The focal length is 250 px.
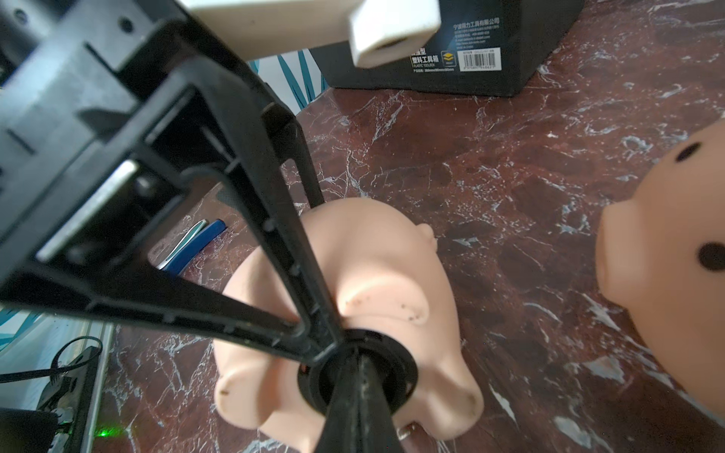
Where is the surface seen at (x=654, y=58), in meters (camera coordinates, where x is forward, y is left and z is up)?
(0.204, -0.239, 0.123)

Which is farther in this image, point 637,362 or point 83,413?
point 83,413

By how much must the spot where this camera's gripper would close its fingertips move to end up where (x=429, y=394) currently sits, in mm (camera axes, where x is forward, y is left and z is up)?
(2, -27, -10)

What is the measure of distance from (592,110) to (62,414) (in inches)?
21.65

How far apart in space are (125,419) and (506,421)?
321 mm

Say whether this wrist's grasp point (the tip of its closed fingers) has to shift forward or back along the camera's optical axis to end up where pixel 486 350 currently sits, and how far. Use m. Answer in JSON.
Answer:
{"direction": "forward", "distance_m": 0.051}

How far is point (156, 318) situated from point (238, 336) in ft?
0.07

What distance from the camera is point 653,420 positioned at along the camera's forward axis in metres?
0.11

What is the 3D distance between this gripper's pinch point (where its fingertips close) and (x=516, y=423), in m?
0.09

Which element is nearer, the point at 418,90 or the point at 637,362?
the point at 637,362

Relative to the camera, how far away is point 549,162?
7.66 inches

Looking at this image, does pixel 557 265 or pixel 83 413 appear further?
pixel 83 413

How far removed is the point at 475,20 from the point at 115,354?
19.70 inches

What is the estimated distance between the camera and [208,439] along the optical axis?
7.50 inches

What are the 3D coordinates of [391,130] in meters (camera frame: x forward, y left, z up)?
(0.310, -0.043, 0.105)

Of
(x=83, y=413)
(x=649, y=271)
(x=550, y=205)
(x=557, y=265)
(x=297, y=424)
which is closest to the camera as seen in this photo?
(x=649, y=271)

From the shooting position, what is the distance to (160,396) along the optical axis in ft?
0.77

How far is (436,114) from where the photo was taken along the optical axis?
0.946 feet

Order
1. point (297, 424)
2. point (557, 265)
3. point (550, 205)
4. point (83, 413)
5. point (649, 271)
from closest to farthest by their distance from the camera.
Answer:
1. point (649, 271)
2. point (297, 424)
3. point (557, 265)
4. point (550, 205)
5. point (83, 413)

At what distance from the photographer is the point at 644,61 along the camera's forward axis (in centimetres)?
20.6

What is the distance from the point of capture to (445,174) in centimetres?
23.3

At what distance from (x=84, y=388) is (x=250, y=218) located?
0.39 metres

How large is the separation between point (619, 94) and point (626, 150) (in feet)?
0.19

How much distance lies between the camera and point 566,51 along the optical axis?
252 millimetres

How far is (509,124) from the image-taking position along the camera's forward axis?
0.766ft

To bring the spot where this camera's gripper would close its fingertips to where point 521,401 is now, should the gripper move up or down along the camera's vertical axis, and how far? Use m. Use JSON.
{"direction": "down", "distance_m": 0.033}

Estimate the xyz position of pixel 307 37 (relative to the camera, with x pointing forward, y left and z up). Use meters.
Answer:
(0.101, 0.019, 0.068)
